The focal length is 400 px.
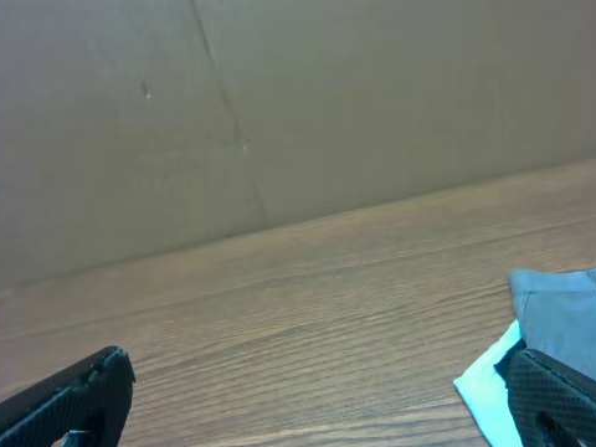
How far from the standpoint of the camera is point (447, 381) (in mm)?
307

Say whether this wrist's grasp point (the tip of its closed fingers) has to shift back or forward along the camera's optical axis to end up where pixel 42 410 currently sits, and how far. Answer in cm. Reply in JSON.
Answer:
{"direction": "back", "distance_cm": 2.6}

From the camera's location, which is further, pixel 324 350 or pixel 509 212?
pixel 509 212

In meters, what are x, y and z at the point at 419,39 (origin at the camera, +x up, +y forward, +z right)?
(0.252, 0.539, 0.166)

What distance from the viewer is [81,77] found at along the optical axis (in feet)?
1.829

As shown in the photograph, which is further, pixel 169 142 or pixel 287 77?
pixel 169 142

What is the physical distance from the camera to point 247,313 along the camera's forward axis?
461 mm

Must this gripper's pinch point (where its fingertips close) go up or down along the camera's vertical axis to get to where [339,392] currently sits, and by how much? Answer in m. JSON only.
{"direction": "down", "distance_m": 0.103}

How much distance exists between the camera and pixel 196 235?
0.669 m

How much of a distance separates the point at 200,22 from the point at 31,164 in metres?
0.328

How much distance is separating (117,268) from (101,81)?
0.955ft

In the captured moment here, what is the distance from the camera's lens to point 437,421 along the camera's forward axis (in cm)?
27.9

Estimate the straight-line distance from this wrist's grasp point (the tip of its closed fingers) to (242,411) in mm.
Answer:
274

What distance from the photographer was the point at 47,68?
0.552m

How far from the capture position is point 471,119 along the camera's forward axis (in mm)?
585

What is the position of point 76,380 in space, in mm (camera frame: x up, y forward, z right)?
(-29, 77, -41)

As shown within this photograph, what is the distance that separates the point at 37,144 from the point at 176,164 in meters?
0.196

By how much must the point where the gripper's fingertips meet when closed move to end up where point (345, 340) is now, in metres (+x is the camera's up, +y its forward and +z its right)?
(-0.076, 0.284, 0.041)

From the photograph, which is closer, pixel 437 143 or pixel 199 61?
pixel 199 61

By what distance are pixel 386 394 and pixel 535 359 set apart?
0.834 feet

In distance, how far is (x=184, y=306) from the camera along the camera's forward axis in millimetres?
511

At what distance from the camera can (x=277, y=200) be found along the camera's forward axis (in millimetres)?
643

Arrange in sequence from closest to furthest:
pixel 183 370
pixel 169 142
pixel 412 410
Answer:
1. pixel 412 410
2. pixel 183 370
3. pixel 169 142

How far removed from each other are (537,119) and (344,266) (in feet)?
1.239

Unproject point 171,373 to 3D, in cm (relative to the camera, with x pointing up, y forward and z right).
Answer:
(-14.7, 40.2, -12.3)

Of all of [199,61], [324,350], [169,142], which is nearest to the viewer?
[324,350]

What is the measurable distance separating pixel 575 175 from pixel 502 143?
0.111 metres
